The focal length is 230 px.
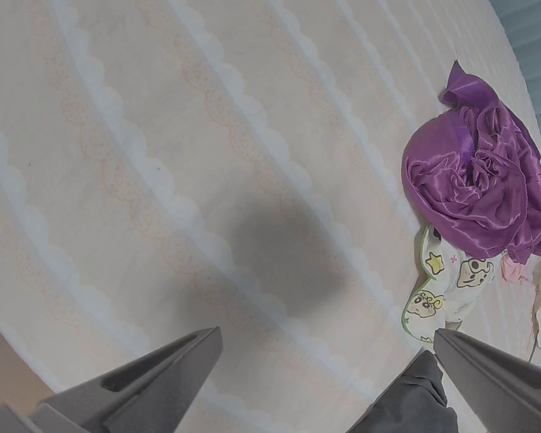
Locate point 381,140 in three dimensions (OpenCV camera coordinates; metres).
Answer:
(0.102, -0.073, 0.195)

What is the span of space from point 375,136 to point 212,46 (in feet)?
0.51

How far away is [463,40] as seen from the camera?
27.6cm

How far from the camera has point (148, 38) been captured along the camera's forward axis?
0.429 feet

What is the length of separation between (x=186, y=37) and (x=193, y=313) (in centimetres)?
18.4

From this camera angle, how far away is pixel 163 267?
0.452ft

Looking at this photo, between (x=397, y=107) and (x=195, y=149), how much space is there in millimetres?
200

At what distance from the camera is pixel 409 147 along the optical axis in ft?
0.66

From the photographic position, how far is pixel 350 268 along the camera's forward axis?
183mm

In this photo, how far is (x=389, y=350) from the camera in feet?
0.66

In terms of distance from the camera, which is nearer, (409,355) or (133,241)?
(133,241)

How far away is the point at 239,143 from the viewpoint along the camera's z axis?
15.4 cm

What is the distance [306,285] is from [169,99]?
0.16 meters

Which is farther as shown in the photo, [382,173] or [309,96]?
[382,173]

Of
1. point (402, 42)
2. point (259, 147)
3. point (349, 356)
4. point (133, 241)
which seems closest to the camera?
point (133, 241)

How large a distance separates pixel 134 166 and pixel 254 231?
0.279ft

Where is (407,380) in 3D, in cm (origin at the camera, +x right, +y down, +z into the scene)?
(14.7, 19.0, 19.8)

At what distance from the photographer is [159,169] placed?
0.14 metres

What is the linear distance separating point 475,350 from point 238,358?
14.7 cm

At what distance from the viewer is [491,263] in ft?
0.57

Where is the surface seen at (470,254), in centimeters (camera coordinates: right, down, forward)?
(19.7, 3.9, 17.5)

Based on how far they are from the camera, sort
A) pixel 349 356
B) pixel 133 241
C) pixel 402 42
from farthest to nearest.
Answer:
pixel 402 42 → pixel 349 356 → pixel 133 241
